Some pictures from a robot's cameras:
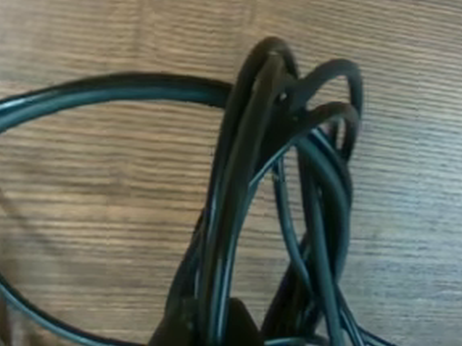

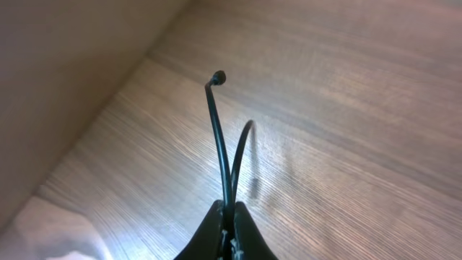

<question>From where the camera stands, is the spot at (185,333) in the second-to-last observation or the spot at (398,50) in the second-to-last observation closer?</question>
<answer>The spot at (185,333) in the second-to-last observation.</answer>
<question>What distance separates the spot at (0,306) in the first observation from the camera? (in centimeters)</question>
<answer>17.7 cm.</answer>
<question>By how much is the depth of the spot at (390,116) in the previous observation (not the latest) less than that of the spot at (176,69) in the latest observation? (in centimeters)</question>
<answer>22.2 cm.</answer>
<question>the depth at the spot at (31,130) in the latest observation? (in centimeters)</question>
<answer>36.0 cm.</answer>
